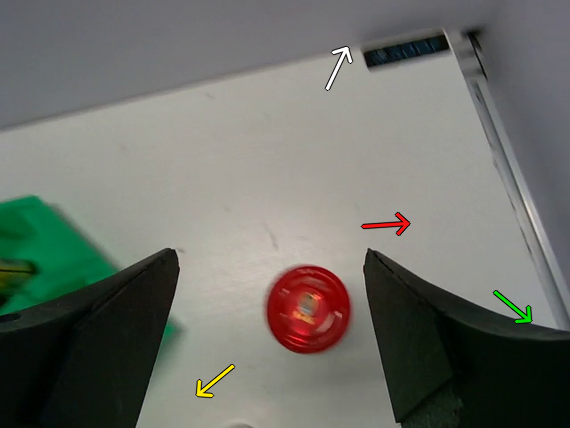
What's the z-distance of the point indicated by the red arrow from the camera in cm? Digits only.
40.5
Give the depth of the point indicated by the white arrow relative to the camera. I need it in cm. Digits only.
45.9
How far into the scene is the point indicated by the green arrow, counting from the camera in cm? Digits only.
37.0
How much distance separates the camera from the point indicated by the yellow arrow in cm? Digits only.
38.3
